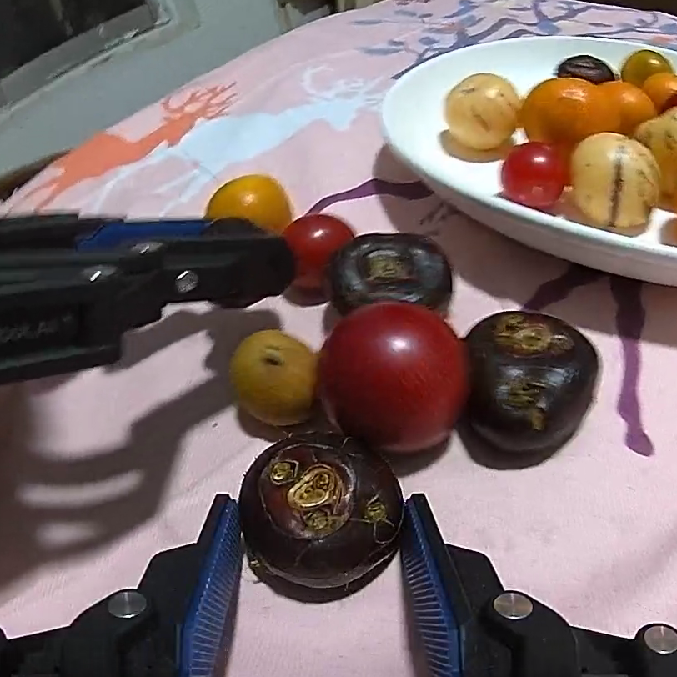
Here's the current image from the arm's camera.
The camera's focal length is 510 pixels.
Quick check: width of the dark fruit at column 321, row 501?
roughly 0.038 m

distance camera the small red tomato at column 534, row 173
It's roughly 0.175 m from the lens.

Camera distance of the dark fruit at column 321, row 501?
About 0.114 m from the camera.

